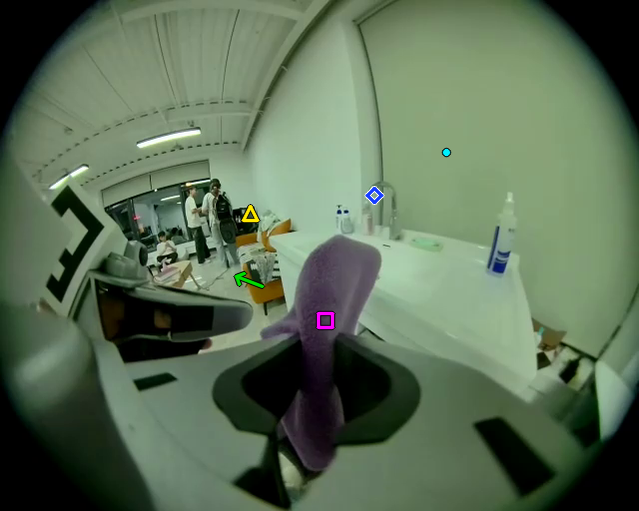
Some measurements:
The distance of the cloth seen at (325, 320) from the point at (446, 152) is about 0.9 m.
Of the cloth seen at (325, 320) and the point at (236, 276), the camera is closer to the cloth seen at (325, 320).
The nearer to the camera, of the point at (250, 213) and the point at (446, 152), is the point at (446, 152).
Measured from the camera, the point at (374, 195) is 0.9 m away.
